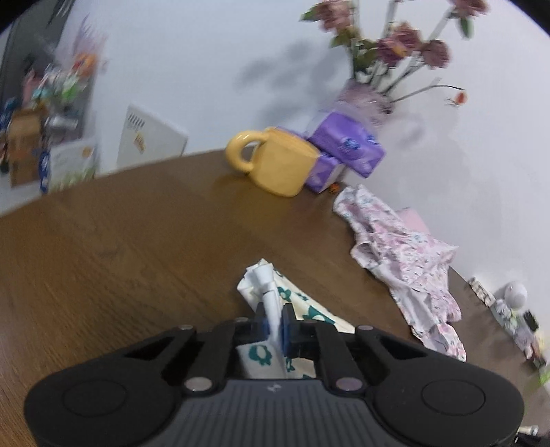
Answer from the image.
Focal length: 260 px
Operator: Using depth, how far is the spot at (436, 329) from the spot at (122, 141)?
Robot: roughly 130.8 centimetres
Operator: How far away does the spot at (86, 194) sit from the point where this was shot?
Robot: roughly 20.3 centimetres
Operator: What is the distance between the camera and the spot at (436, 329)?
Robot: roughly 27.0 centimetres
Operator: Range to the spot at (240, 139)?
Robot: roughly 33.4 centimetres
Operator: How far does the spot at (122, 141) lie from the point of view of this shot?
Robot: roughly 97.3 centimetres
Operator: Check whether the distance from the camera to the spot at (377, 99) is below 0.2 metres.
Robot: no
